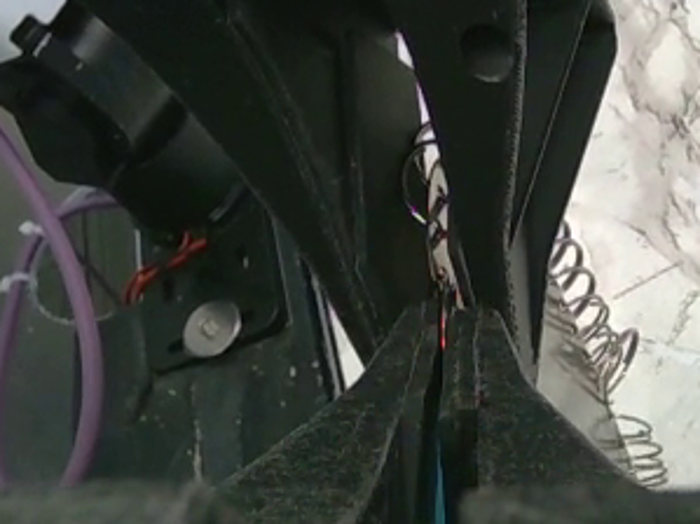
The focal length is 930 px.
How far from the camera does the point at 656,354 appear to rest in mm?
356

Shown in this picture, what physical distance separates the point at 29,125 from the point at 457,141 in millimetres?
313

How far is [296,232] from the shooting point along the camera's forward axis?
0.508 ft

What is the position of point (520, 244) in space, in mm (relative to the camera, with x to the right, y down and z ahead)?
(32, -3, 172)

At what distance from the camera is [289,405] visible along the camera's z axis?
0.420 m

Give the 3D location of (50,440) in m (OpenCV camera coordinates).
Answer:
(-0.139, 0.083, 0.463)

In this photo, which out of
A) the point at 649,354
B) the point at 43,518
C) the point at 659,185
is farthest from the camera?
the point at 659,185

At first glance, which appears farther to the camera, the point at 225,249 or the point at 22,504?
the point at 225,249

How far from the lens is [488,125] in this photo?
0.437ft

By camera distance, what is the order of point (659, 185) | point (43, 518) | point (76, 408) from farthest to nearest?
point (76, 408) → point (659, 185) → point (43, 518)

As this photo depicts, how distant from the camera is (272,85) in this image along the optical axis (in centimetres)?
13.6

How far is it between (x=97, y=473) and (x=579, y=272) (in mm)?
234

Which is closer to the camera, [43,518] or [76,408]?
[43,518]

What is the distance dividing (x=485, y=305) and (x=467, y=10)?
56 millimetres

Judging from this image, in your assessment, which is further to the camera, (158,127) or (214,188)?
(214,188)

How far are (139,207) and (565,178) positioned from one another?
0.326 meters

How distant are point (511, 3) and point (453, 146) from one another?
0.027 meters

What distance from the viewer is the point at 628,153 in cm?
40.9

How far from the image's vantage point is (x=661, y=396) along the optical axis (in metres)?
0.346

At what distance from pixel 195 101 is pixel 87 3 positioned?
0.069 ft

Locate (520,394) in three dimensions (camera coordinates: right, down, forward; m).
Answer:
(0.019, 0.015, 0.102)

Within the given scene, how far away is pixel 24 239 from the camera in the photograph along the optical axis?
550 millimetres

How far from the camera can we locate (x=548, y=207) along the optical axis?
0.585 ft
